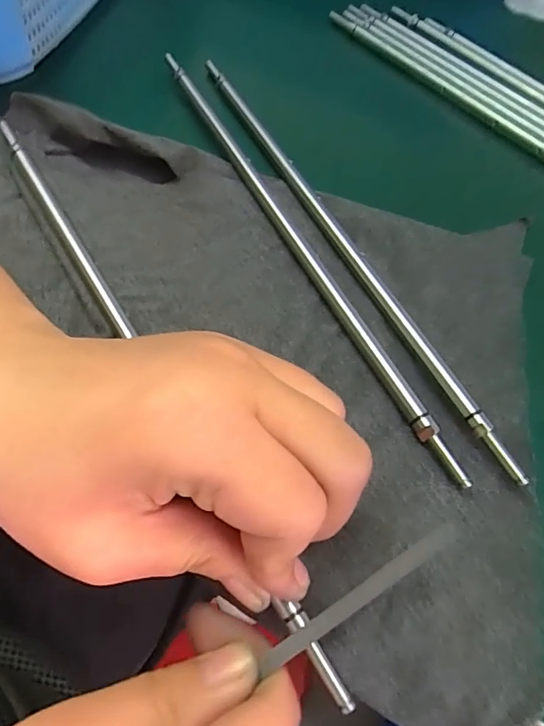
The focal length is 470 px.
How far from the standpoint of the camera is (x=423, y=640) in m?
0.13

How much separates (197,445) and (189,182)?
162 mm

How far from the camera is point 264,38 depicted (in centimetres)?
45.9

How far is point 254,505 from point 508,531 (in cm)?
9.5

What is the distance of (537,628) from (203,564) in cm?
9.9

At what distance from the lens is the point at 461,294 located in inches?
7.82

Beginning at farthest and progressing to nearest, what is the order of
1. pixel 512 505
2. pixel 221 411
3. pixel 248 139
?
1. pixel 248 139
2. pixel 512 505
3. pixel 221 411

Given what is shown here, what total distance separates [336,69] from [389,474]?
0.41m

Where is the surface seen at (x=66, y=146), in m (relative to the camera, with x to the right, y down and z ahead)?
(-0.105, -0.110, 0.239)

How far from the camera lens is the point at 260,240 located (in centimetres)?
21.4

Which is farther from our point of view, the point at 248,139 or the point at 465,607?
the point at 248,139

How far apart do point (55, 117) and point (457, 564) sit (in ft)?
0.86

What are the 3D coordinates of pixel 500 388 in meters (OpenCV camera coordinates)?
(0.087, 0.010, 0.178)

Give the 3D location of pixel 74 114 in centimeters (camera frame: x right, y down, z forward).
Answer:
(-9.5, -12.0, 22.7)

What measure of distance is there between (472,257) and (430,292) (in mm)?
25

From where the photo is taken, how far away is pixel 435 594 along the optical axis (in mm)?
140

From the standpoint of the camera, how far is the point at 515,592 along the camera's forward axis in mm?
143

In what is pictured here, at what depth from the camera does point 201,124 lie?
281mm

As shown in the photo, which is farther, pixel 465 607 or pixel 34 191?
pixel 34 191

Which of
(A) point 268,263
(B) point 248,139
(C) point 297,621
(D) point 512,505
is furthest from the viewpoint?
(B) point 248,139

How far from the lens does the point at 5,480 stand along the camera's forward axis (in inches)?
4.42

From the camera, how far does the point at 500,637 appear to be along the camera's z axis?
0.14m

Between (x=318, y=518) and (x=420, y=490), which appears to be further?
(x=420, y=490)
